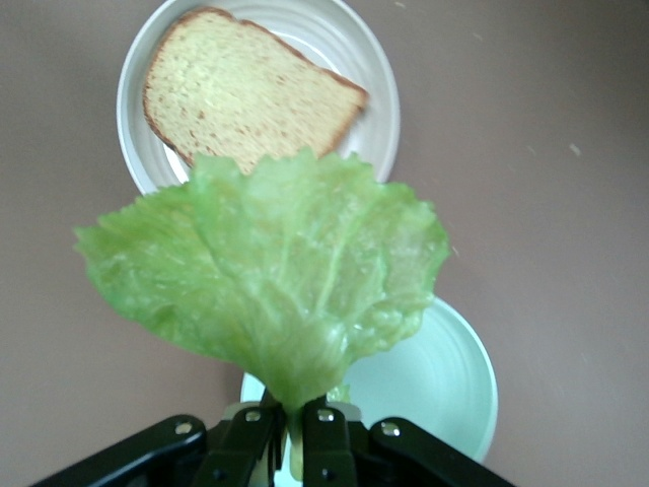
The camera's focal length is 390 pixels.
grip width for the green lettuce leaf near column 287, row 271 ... 93 mm
